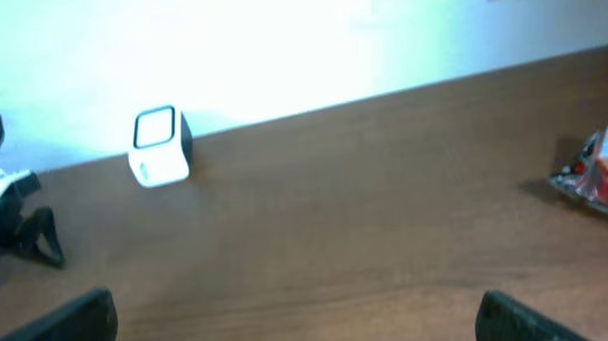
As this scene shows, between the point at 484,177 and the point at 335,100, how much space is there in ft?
1.047

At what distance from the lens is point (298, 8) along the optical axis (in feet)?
1.987

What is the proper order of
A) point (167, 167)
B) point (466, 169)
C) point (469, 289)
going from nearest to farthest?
point (469, 289) < point (466, 169) < point (167, 167)

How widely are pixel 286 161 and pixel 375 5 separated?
293 millimetres

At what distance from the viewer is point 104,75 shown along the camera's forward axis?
64.9cm

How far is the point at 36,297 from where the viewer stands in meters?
0.474

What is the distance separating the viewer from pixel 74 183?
69.0 centimetres

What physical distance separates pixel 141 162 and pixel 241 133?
0.614 feet

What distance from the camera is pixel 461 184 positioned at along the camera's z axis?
0.474m

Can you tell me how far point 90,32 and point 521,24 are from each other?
725 millimetres

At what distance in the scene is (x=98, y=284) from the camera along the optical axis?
47.1 cm

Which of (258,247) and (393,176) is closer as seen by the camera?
(258,247)

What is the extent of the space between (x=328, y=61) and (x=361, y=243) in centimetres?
35.9

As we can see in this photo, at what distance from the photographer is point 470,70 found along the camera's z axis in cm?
68.5

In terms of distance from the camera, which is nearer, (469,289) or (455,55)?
(469,289)

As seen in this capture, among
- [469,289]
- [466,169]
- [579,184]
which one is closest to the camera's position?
[469,289]

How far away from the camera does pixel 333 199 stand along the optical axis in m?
0.502

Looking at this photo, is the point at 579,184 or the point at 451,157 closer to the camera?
the point at 579,184

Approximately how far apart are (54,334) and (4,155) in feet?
2.850

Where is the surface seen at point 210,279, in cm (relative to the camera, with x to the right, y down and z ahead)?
(-11.1, 13.0, 43.9)

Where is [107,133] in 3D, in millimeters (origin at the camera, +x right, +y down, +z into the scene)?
(-385, -72, 718)

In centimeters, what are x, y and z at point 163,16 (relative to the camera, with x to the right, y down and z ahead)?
(-22.8, -25.1, 59.9)

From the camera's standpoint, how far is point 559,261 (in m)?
0.365
